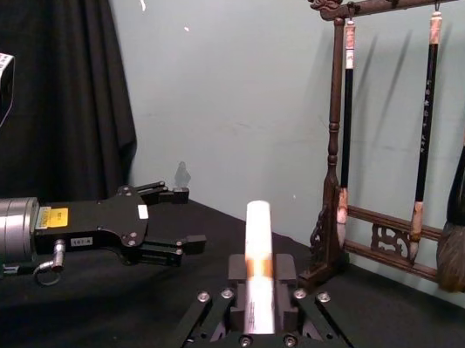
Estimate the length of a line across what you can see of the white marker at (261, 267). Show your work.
Physical size: about 1.2 cm
Endpoints: (246, 267), (272, 267)
Size in pixels = 272 - 246 = 26 px
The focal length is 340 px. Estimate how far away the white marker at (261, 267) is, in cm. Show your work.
Distance from the camera = focal length * physical size / size in pixels = 340 * 1.2 / 26 = 15.7 cm
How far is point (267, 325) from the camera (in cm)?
13.9
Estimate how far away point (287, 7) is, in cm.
51.7
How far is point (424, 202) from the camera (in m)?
0.406
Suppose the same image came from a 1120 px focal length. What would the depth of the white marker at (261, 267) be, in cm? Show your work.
Distance from the camera = focal length * physical size / size in pixels = 1120 * 1.2 / 26 = 51.7 cm
